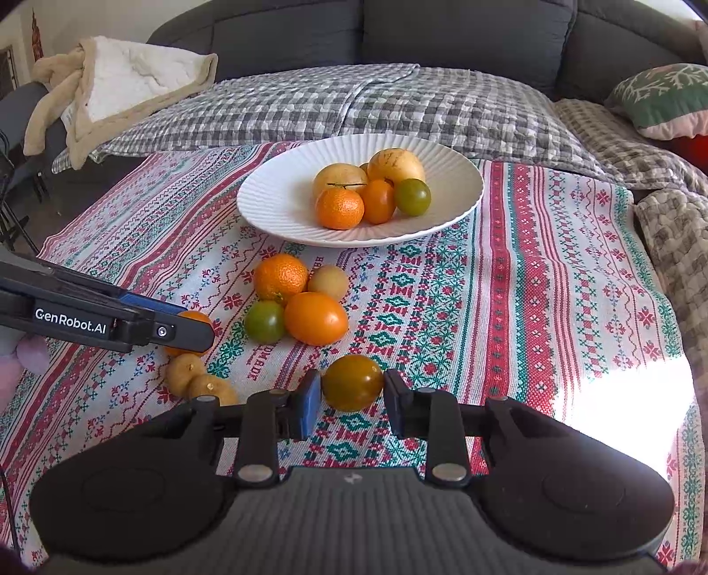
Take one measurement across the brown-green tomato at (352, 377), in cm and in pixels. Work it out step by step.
Physical size ~ 2.6 cm
Opposite edges: (352, 354), (352, 412)
Size in pixels = 412 - 354 = 58 px
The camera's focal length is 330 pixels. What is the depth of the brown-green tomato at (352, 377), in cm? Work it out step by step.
Depth = focal length * physical size / size in pixels = 330 * 2.6 / 58 = 14.8 cm
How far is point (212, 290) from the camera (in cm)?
23.9
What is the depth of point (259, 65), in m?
0.830
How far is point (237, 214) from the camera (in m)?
0.302
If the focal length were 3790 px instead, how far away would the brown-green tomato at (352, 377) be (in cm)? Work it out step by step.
Depth = focal length * physical size / size in pixels = 3790 * 2.6 / 58 = 169.9 cm
